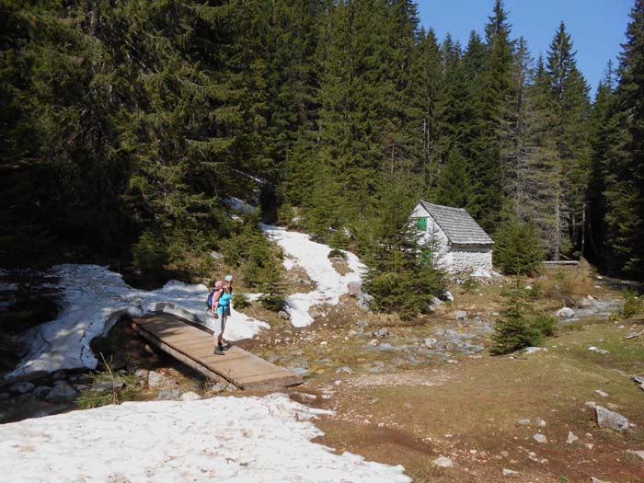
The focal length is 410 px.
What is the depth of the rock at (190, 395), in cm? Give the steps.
Endpoints: (180, 396), (201, 396)
Actual size ≈ 40.1 cm
Size in pixels = 201 - 180 = 21 px
Distance from the camera = focal length · actual size / size in pixels = 410 · 40.1 / 21 = 782.9 cm
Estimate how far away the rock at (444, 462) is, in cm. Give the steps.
Endpoints: (432, 461), (453, 464)
Actual size ≈ 25.9 cm
Size in pixels = √((453 - 432)² + (464 - 461)²) = 21 px
Distance from the camera = focal length · actual size / size in pixels = 410 · 25.9 / 21 = 505.7 cm
